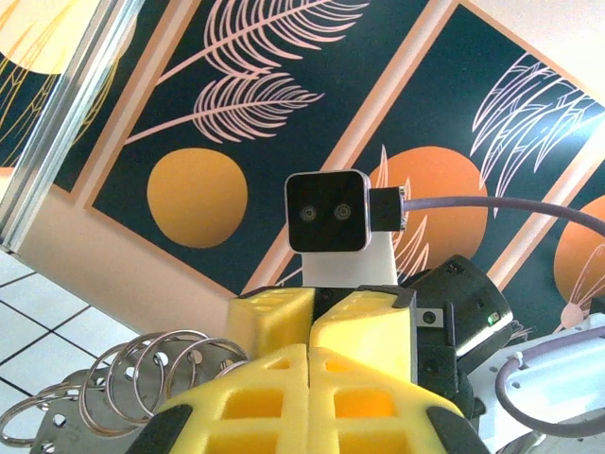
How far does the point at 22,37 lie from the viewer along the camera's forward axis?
484 millimetres

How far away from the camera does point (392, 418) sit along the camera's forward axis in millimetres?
61

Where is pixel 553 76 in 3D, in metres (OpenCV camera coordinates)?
(0.410, -0.248, 0.600)

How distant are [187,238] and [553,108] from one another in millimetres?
657

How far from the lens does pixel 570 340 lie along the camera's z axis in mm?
306

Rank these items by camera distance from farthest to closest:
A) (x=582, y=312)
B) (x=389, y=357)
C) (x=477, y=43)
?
(x=582, y=312) > (x=477, y=43) > (x=389, y=357)

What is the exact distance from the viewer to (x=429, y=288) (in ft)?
0.812

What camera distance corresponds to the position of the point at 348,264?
201 millimetres

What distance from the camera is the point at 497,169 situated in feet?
2.067

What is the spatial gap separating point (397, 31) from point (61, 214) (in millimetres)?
654

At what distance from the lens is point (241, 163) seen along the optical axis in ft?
2.101

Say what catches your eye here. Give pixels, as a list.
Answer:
- keyring (142,374)

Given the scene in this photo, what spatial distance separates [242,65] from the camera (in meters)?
0.611

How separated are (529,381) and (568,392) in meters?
0.031

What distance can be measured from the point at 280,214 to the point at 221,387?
58.7 cm

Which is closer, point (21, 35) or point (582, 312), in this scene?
point (21, 35)

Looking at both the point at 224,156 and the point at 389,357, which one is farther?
the point at 224,156

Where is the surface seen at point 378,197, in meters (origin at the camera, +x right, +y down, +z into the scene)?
(0.039, -0.016, 0.190)
